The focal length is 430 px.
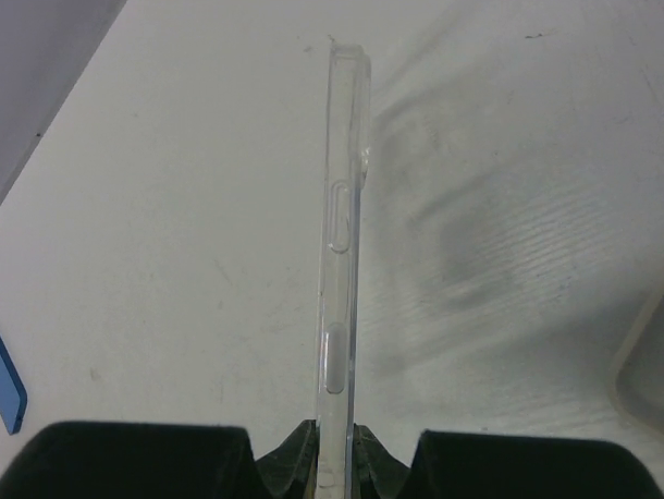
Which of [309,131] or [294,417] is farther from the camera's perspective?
[294,417]

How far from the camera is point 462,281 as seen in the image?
18.0cm

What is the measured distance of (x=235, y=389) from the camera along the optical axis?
0.285 m

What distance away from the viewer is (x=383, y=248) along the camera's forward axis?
0.200 meters

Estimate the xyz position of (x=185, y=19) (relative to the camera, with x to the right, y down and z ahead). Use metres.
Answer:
(-0.090, -0.142, 0.260)

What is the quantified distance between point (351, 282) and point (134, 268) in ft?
0.689

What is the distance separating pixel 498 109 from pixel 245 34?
0.147 m

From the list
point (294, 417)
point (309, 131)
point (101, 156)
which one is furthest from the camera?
point (101, 156)

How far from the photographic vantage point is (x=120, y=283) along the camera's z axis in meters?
0.358

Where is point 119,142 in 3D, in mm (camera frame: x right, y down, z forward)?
(-164, -83, 327)

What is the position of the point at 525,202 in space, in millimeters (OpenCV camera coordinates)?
(73, -18, 160)

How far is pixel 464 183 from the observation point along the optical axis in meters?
0.173

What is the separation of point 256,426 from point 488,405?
0.516 feet

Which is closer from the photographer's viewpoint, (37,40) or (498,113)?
(498,113)

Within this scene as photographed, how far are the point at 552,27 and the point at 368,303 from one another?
0.135 m

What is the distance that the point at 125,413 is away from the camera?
1.271ft

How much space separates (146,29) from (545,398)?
0.317 meters

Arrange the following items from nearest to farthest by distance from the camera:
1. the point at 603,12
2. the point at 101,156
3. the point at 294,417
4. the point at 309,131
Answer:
the point at 603,12, the point at 309,131, the point at 294,417, the point at 101,156

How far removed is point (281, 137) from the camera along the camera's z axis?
0.228m

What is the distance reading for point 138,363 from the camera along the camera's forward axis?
359 mm

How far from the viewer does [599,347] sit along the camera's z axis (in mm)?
152

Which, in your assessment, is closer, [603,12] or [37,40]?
[603,12]

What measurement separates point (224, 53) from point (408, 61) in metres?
0.119
